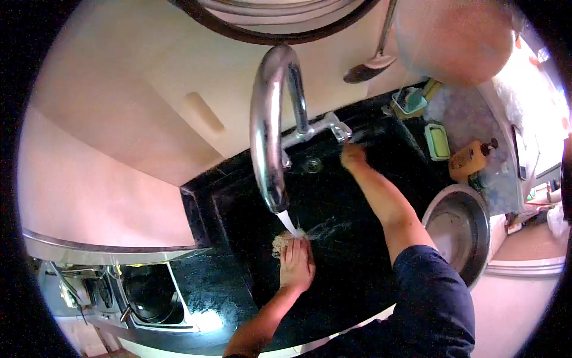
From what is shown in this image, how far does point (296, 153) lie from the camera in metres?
0.67

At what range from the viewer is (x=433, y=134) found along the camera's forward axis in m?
0.47

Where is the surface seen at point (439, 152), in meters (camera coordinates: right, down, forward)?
(0.462, -0.086, 0.456)

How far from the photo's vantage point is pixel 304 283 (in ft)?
1.46

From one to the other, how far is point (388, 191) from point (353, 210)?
0.692 feet

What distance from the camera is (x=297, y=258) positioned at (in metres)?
0.49

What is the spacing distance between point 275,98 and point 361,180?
376 mm

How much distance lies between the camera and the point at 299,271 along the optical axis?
46.4cm

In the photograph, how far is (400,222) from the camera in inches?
11.66

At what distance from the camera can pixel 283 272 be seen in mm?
472

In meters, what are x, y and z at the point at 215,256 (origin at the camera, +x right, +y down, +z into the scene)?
(-0.243, 0.232, 0.474)

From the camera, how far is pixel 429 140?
0.47m

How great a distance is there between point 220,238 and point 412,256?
0.49 meters

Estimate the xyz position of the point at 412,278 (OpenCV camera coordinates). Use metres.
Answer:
(0.180, 0.154, 0.211)

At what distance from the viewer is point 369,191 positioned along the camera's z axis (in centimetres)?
41.4
